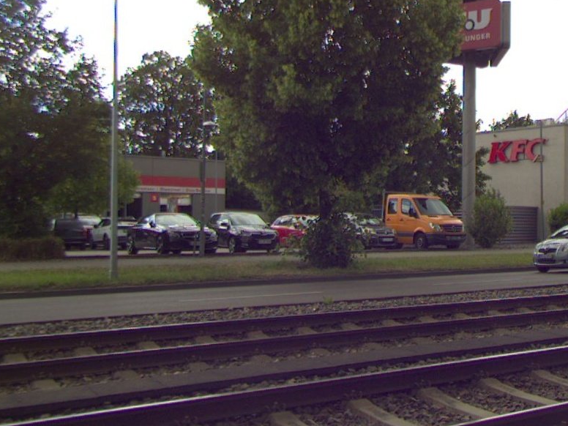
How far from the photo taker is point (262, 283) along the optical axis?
16112 millimetres

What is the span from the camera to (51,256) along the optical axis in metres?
20.9

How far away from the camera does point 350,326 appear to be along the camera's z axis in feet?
26.2

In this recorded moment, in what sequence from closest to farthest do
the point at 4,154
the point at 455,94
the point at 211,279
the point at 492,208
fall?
1. the point at 211,279
2. the point at 4,154
3. the point at 492,208
4. the point at 455,94

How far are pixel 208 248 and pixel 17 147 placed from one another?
20.7 feet

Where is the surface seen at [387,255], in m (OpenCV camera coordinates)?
(3.24, 1.26, 22.15)

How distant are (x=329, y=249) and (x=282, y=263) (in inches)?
58.3

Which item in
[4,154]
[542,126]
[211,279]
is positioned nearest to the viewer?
[211,279]

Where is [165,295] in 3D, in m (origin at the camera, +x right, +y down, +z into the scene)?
(-2.05, 1.42, 13.36)

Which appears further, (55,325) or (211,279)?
(211,279)

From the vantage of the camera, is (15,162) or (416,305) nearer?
(416,305)

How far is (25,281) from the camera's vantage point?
15806mm

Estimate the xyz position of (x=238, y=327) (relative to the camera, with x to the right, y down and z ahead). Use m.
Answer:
(-0.52, 1.33, 8.94)

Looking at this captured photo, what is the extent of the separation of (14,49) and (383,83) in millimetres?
11353

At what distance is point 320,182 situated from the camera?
1964 cm

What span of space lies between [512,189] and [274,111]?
28.5 m

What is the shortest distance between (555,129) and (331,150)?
2533 cm

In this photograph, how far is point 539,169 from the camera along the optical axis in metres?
41.5

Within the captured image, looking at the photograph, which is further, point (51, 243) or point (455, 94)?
point (455, 94)

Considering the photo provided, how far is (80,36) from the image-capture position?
944 inches

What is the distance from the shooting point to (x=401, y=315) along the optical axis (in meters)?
9.90

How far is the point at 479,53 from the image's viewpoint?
1339 inches

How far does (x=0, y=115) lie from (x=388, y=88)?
10765 millimetres
